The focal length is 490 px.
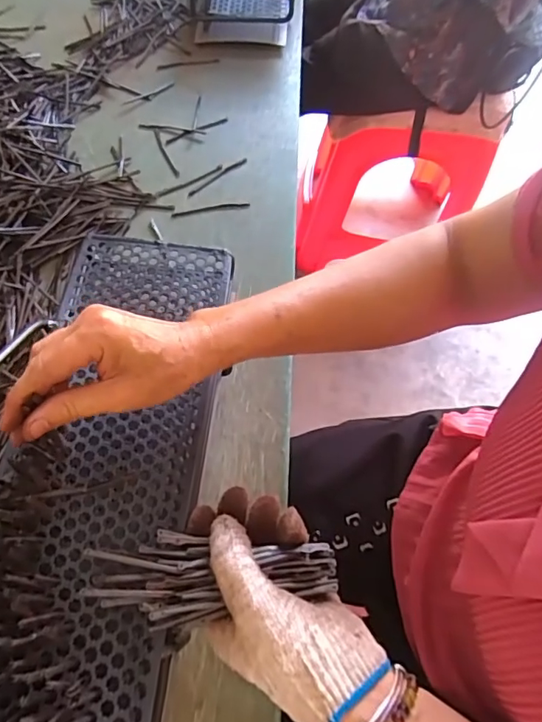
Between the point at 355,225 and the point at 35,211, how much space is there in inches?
42.59

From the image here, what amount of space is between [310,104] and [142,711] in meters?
0.912

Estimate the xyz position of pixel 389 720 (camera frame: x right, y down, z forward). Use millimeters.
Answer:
(56, 178, 278)

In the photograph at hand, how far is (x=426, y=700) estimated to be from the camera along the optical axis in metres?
0.304

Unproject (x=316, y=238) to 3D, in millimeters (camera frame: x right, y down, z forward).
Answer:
(107, -320, 1249)

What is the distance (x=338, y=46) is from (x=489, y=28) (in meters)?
0.235

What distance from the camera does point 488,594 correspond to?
0.294m

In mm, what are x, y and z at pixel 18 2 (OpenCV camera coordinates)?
(-445, -634, 763)

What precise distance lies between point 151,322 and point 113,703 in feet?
0.747

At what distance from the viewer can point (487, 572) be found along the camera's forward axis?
11.62 inches

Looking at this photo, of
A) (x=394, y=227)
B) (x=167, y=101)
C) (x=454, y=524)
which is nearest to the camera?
(x=454, y=524)

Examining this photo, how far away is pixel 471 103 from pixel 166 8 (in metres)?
0.572

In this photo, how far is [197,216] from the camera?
22.83 inches

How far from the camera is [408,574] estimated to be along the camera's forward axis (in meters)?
0.427

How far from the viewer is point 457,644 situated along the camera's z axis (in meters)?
0.389

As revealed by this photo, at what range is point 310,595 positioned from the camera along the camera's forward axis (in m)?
0.321

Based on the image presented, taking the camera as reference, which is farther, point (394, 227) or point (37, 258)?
point (394, 227)

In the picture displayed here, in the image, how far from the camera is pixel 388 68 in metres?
0.836

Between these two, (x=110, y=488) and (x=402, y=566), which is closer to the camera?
(x=110, y=488)

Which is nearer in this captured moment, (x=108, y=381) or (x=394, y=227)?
(x=108, y=381)

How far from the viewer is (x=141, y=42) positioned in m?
0.719

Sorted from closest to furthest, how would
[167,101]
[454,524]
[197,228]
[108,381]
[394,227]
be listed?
[108,381], [454,524], [197,228], [167,101], [394,227]

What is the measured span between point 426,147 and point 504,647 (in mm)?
905
